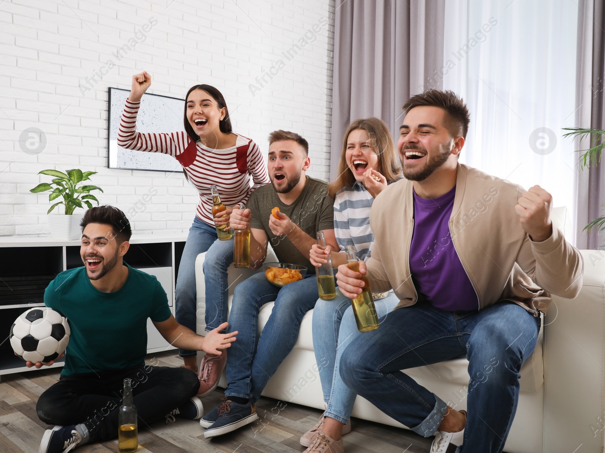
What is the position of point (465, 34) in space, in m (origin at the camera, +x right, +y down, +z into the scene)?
(1.23, -1.45, 3.81)

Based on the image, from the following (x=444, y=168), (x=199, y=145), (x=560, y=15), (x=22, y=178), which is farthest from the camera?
(x=560, y=15)

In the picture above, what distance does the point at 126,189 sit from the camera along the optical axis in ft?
10.7

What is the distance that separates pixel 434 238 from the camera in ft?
5.09

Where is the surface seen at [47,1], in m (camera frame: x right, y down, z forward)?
(-1.48, -1.31, 2.86)

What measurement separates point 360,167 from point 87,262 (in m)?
1.09

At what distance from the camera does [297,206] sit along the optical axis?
7.07ft

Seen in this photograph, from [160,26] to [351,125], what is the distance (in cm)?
199

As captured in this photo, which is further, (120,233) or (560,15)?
(560,15)

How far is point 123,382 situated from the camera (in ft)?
6.04

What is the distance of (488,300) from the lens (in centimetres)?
153

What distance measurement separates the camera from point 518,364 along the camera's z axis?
4.43 feet

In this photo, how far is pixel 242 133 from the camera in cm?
393

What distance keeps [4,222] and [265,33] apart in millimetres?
2471

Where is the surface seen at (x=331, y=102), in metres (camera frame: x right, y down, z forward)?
(0.27, -1.14, 4.59)

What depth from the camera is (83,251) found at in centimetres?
174

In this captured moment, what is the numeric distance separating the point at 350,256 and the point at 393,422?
2.24 feet

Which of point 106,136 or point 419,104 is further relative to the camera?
point 106,136

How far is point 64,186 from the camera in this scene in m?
2.80

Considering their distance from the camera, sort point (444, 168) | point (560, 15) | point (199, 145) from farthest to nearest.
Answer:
point (560, 15), point (199, 145), point (444, 168)

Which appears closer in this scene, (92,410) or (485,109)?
(92,410)

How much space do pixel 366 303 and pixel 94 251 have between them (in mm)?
951

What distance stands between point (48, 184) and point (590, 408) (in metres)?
2.57
